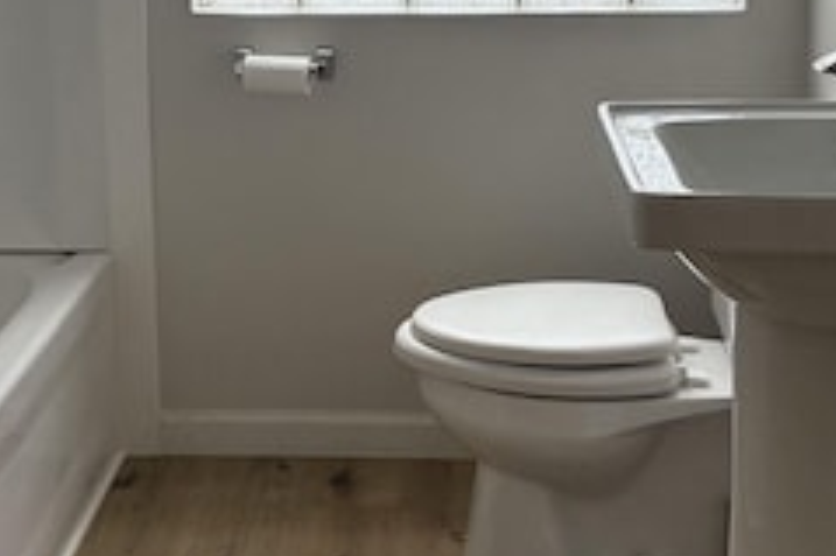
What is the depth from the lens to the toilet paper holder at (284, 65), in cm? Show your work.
Opposite edges: (233, 69), (335, 66)
True size across the line of sight ≈ 19.3 cm
Size in pixels = sqrt((335 - 233)^2 + (69 - 66)^2) = 102 px
Focal length ≈ 1710 px
Depth = focal length * true size / size in pixels = 1710 * 19.3 / 102 = 323.6 cm
